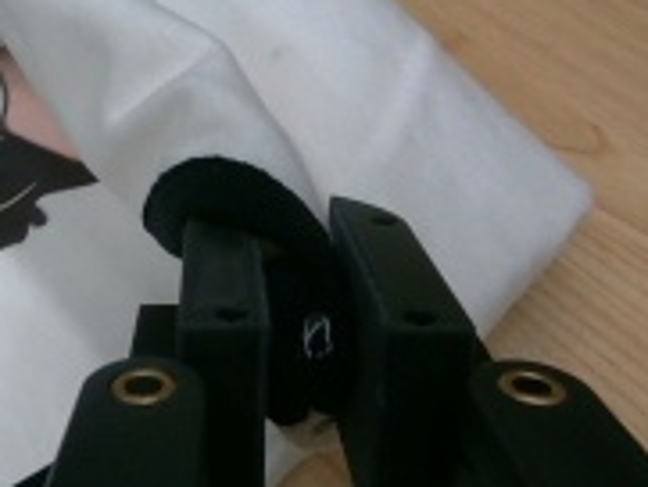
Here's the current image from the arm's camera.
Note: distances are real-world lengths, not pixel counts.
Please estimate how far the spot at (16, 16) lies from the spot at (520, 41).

Around 12.4 centimetres, point to point.

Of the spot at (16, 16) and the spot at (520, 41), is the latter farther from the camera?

Yes

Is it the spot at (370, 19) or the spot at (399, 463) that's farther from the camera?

Looks like the spot at (370, 19).

